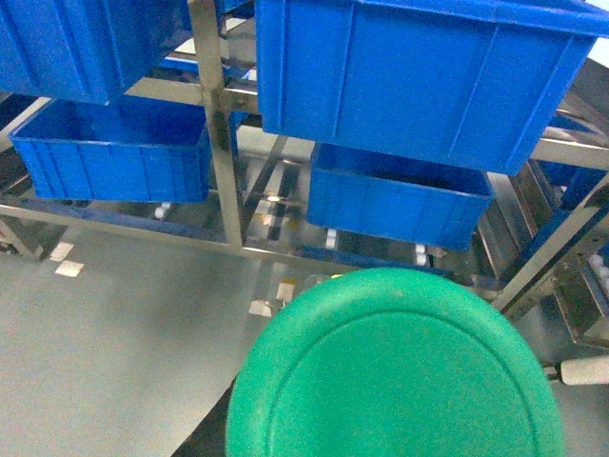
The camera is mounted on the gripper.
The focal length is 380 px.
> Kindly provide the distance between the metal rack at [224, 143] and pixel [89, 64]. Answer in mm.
251 mm
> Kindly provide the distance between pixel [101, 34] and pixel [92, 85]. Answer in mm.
62 mm
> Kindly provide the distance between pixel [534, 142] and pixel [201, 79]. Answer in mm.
467 mm
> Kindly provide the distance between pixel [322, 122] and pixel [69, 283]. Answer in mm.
1046 mm
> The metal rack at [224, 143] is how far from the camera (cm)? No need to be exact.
68 cm
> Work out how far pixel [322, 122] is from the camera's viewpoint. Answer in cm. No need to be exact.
45 cm
